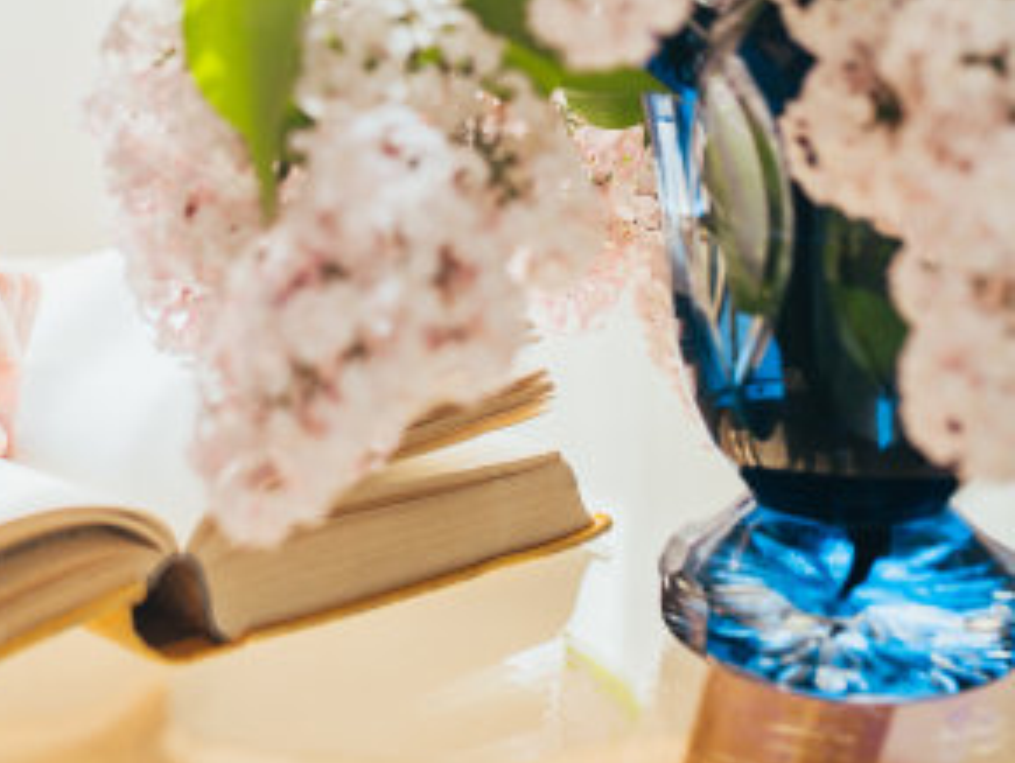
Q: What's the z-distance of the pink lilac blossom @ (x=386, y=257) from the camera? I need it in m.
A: 1.068 m.
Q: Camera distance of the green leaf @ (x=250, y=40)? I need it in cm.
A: 115.3 cm.
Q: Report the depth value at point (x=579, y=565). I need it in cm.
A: 150.2 cm.
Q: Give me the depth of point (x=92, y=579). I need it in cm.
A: 133.4 cm.
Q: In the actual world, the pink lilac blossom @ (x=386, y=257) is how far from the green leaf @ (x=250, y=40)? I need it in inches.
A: 4.5 in.
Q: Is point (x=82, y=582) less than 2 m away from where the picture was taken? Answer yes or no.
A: Yes.
